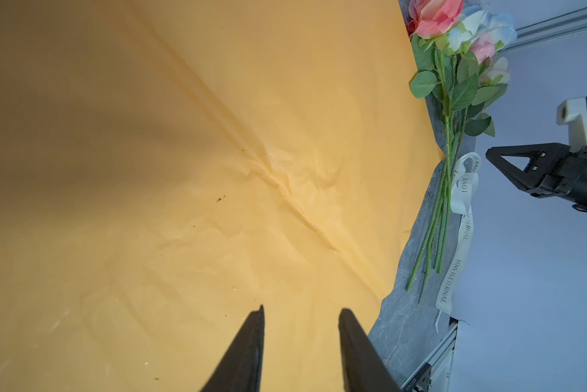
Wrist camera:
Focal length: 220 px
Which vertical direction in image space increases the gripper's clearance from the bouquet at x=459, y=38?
Down.
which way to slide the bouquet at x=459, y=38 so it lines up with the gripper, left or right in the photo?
Left.
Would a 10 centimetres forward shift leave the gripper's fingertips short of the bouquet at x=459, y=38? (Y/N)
Y.
